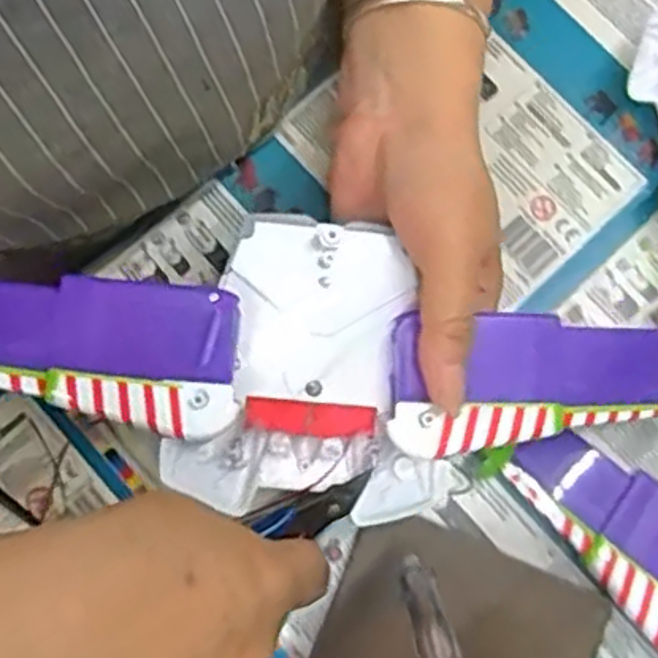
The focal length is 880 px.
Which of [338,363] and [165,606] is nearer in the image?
[165,606]

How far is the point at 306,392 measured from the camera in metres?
0.34

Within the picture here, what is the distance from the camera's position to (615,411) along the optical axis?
1.104 ft

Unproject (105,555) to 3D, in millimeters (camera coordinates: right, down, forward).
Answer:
(-65, 65, 268)

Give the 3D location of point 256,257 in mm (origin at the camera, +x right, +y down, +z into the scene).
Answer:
(-28, -27, 336)

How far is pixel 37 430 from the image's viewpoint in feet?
1.24

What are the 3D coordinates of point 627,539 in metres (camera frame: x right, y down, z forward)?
(0.118, 0.083, 0.355)

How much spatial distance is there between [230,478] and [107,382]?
0.202 ft

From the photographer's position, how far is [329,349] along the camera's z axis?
0.34 m

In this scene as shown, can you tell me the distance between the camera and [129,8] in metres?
0.25

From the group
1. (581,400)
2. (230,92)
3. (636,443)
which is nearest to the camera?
(230,92)

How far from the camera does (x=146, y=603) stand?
269mm

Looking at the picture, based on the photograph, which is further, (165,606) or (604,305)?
(604,305)

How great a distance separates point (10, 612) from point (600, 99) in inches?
12.28

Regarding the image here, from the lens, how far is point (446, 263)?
0.31 meters

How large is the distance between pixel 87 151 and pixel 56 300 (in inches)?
2.42

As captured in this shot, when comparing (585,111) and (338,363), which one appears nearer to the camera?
(338,363)

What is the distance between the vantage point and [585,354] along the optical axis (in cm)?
33.4

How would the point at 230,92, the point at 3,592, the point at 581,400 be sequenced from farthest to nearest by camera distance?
the point at 581,400 → the point at 230,92 → the point at 3,592

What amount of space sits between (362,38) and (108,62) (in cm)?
11.9

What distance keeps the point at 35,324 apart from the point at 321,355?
10.3cm

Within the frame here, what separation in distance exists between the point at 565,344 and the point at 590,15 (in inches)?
6.63

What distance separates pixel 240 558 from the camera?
290mm
